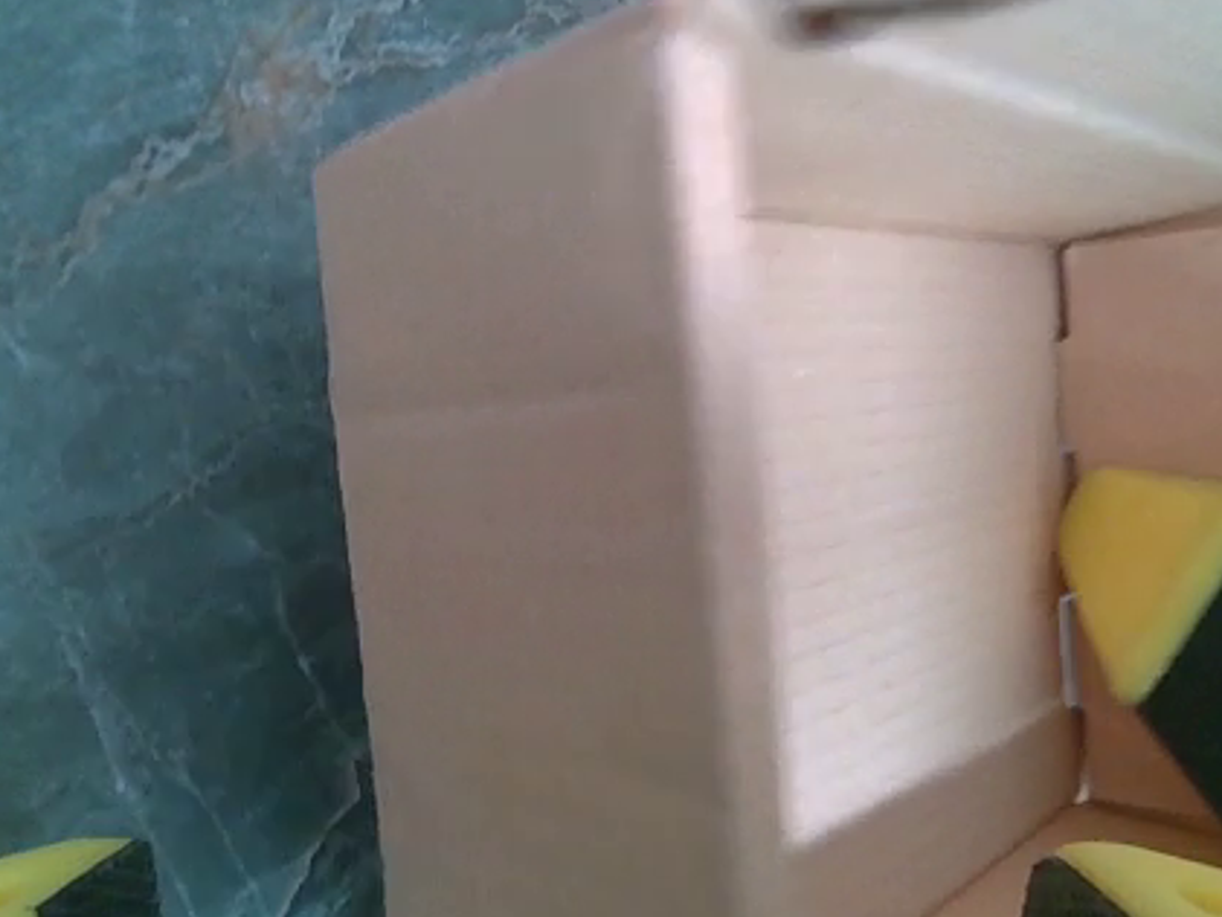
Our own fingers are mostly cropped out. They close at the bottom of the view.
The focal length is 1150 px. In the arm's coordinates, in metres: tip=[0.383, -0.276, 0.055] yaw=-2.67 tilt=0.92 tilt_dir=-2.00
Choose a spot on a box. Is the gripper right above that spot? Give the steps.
Box: at (741, 326)
Spot straight below the gripper: (323, 816)
Error right in the image ≈ -0.011 m (measured parallel to the ground, though from here the point appears right of the landing spot)
Error up in the image ≈ 0.043 m
Image right, in the arm's axes = (cos(yaw), sin(yaw)) = (cos(-2.67), sin(-2.67)) = (-0.891, -0.454)
Image up, in the arm's axes = (-sin(yaw), cos(yaw)) = (0.454, -0.891)
Move = error right × image right + error up × image up = -0.011 × (-0.891, -0.454) + 0.043 × (0.454, -0.891) = (0.029, -0.033) m
Target = tip + move = (0.383, -0.276) + (0.029, -0.033) = (0.412, -0.309) m
Length of the move = √(0.029² + (-0.033)²) = 0.044 m
Lined up (within 0.02 m)? 0.044 ≥ 0.02, so no
